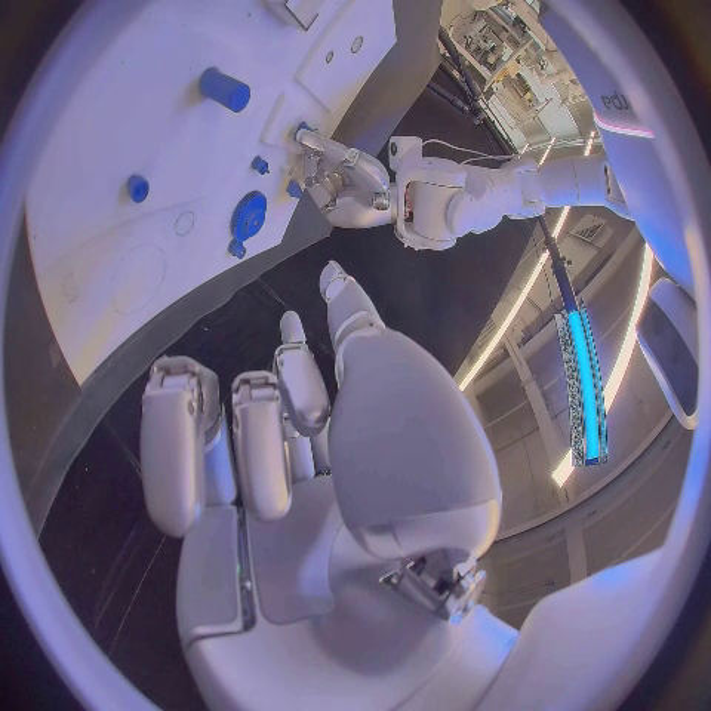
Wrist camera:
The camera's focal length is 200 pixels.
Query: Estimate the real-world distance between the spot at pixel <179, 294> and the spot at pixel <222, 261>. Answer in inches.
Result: 3.1 in
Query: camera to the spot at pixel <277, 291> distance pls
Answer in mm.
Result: 890 mm
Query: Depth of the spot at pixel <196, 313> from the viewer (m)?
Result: 0.256 m
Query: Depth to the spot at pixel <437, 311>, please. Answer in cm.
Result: 111.2 cm
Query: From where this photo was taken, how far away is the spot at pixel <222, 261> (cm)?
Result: 24.6 cm
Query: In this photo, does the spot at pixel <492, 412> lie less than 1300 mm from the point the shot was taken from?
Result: Nope
